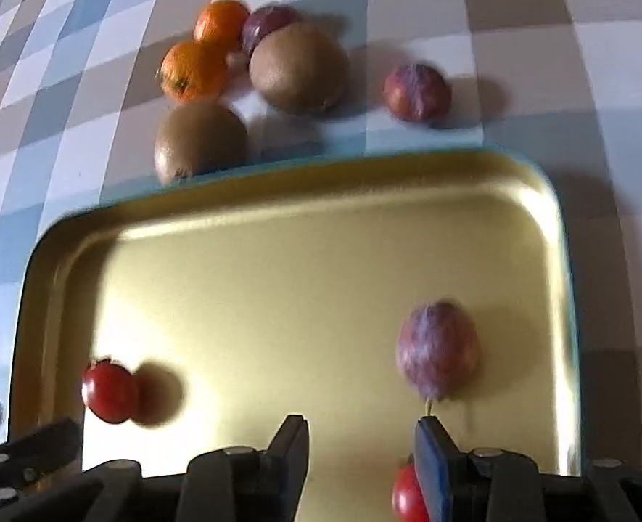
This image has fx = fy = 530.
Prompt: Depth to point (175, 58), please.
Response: 321 mm.

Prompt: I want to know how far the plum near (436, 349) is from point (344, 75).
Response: 161 mm.

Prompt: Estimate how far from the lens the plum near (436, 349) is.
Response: 211 mm.

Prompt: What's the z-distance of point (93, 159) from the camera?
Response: 374 mm.

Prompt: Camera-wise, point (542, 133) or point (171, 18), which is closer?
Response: Point (542, 133).

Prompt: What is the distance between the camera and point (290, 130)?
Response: 315 mm.

